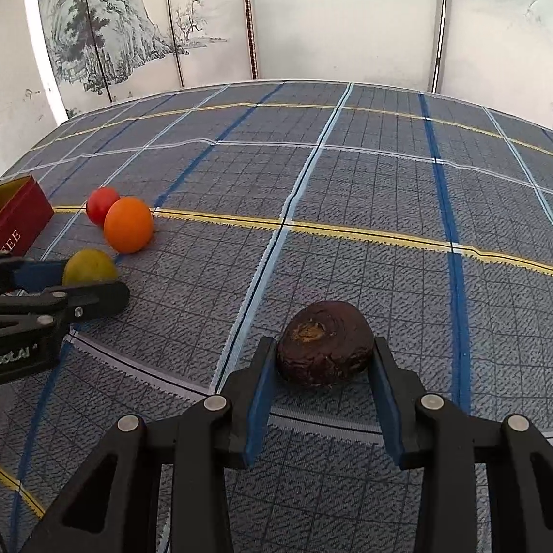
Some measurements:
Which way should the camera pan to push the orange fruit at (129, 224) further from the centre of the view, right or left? right
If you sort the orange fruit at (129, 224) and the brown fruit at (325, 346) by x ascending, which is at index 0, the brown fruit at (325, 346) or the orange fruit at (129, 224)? the orange fruit
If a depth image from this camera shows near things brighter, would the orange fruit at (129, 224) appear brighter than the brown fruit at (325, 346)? no
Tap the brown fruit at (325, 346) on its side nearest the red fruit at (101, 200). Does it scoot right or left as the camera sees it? right
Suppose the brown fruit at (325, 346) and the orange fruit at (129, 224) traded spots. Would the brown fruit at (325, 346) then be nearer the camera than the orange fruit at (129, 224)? no
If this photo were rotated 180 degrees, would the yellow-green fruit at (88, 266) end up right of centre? yes
